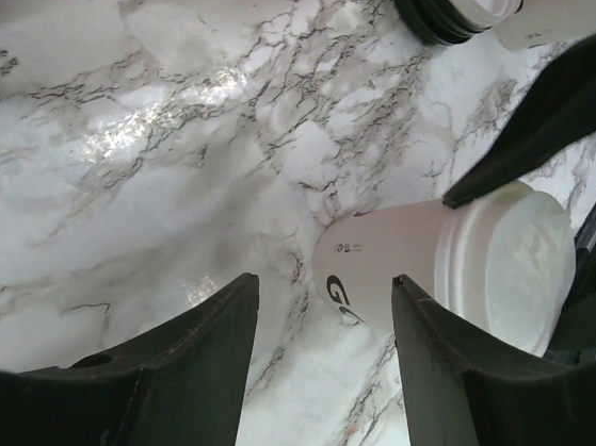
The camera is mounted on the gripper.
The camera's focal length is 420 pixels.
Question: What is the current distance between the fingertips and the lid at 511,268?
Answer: approx. 3.2 inches

